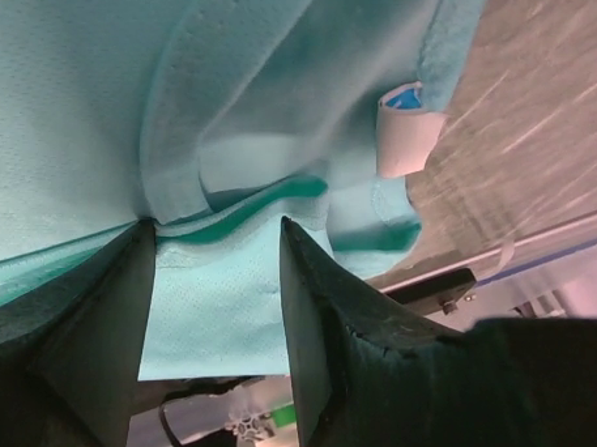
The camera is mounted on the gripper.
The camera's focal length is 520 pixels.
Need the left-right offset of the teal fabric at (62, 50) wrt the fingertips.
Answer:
2.6 centimetres to the left.
